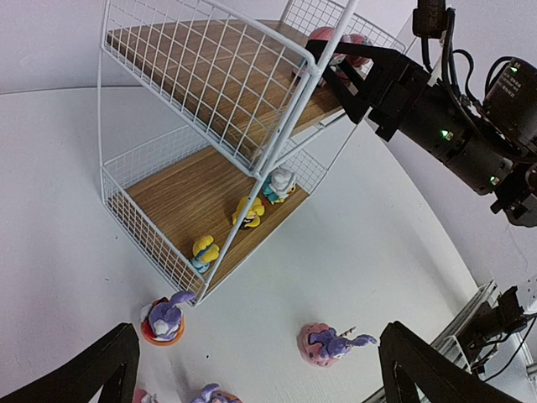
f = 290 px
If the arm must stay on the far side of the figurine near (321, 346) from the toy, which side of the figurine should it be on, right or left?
right
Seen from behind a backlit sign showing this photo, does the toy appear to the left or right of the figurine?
right
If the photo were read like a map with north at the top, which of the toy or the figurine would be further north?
the toy
